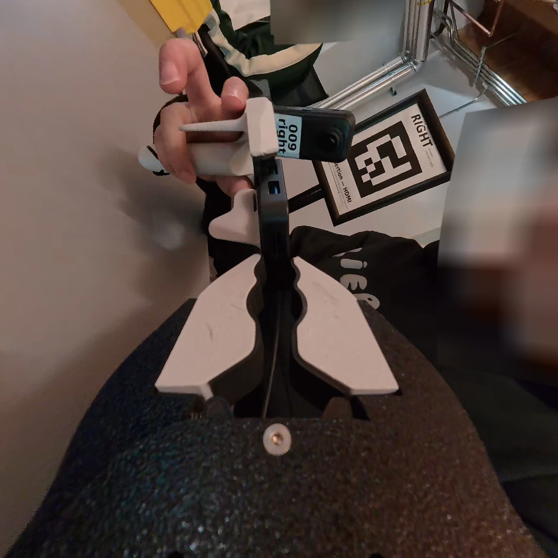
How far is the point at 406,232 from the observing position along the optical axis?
274.8cm

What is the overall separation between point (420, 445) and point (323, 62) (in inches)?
169.81

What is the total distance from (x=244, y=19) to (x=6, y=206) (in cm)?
110.6

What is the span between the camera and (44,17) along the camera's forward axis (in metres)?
0.213

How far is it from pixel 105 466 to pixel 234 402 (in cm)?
3.3

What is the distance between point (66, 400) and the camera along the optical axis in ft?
0.457

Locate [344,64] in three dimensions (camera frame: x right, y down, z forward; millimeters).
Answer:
(890, -2925, 3195)

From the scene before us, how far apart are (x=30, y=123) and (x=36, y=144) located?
0.017 metres

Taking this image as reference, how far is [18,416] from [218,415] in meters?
0.140

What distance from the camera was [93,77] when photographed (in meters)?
0.244

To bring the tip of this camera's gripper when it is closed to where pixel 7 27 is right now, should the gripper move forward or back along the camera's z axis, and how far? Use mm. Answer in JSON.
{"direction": "forward", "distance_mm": 38}

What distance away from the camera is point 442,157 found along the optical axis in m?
0.562

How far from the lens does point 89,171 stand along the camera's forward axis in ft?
0.666

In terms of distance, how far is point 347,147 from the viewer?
234mm

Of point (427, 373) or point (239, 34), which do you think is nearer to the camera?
point (427, 373)

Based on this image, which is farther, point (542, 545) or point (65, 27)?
point (65, 27)

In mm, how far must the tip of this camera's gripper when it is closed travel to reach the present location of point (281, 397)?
231

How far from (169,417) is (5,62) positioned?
28.2cm

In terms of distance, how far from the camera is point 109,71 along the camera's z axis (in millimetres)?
269

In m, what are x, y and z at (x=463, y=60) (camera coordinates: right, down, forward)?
(2.209, -2.627, 2.809)

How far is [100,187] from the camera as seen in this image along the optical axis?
0.209m

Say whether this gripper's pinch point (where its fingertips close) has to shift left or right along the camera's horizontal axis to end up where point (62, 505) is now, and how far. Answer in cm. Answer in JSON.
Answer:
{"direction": "left", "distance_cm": 4.0}

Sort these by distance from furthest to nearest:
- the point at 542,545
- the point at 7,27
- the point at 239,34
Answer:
the point at 239,34 > the point at 542,545 > the point at 7,27

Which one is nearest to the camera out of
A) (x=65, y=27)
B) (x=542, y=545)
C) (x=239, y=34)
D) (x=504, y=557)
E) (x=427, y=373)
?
(x=504, y=557)

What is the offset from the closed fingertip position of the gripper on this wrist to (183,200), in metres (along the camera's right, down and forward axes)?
(-0.130, -0.097, 0.177)

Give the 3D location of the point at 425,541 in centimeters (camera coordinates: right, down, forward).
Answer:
(2.3, 4.2, 3.7)

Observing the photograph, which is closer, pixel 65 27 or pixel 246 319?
pixel 246 319
